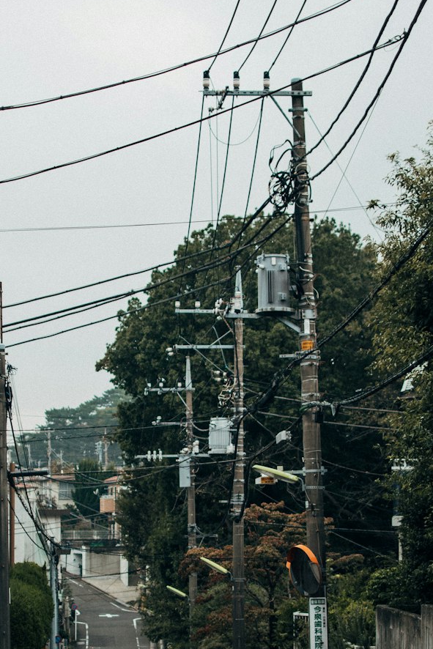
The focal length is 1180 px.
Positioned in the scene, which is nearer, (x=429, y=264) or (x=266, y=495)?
(x=429, y=264)

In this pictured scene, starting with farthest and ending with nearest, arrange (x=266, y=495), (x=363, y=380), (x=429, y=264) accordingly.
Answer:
(x=363, y=380) → (x=266, y=495) → (x=429, y=264)

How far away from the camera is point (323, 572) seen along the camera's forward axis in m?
20.5

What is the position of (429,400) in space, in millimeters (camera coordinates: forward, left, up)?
(18122, -3250, -1159)

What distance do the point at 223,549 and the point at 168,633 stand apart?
54.5 ft

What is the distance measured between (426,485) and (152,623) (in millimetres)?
41731

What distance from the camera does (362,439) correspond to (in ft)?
165

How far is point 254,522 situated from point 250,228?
1497 centimetres

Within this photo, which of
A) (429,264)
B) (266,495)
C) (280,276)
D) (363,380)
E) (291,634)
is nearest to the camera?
(429,264)

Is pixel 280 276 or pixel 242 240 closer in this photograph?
pixel 280 276

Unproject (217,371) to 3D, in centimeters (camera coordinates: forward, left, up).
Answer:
(4521, -6, -180)

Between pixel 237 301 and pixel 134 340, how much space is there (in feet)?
65.5

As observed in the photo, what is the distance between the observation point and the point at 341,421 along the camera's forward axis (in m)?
51.2

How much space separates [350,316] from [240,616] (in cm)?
1661

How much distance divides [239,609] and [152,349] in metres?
21.3

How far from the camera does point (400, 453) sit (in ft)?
76.1

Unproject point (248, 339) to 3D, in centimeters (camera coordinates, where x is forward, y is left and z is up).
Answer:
(4964, -134, -64)

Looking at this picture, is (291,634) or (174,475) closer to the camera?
(291,634)

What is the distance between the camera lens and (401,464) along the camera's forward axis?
25.4 m

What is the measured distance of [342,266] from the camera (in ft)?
178

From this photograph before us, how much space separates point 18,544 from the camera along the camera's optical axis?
7306cm

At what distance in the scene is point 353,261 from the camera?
181ft

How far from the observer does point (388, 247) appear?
24.9 m
